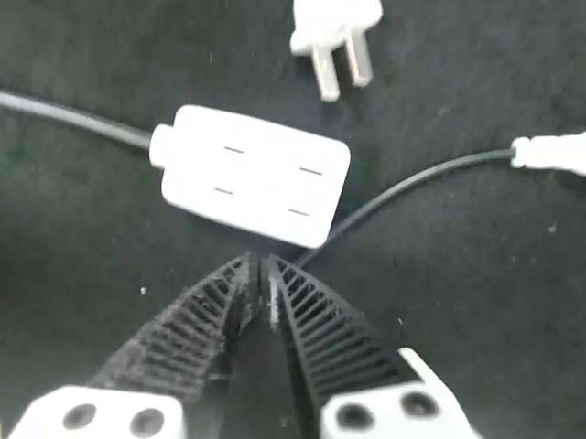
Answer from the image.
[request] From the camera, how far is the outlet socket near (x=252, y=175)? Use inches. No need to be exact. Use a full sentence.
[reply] From the lens, the outlet socket near (x=252, y=175) is about 5 in away.
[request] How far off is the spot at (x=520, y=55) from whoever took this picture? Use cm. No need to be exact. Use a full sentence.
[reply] The estimated depth of the spot at (x=520, y=55) from the camera is 12 cm.
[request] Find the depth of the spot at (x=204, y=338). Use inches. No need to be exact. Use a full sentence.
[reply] The range from the camera to the spot at (x=204, y=338) is 4 in.
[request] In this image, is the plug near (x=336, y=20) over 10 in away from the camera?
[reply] no
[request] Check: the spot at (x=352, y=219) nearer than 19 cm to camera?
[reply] yes
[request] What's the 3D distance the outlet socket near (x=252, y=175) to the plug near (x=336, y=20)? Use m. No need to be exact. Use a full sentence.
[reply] The outlet socket near (x=252, y=175) and the plug near (x=336, y=20) are 0.05 m apart.
